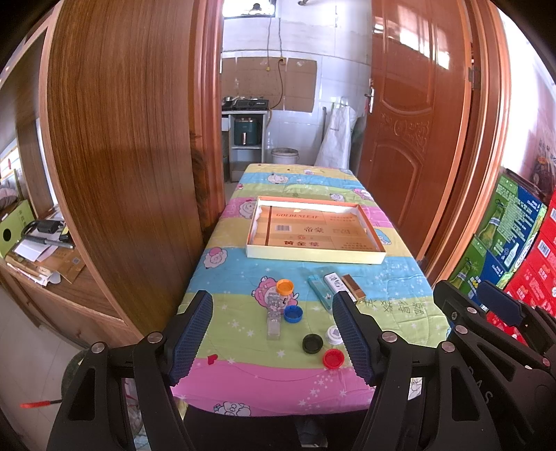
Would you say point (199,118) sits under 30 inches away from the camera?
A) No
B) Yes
B
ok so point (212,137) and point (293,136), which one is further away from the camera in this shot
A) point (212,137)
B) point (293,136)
B
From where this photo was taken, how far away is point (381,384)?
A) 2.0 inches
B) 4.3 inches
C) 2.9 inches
A
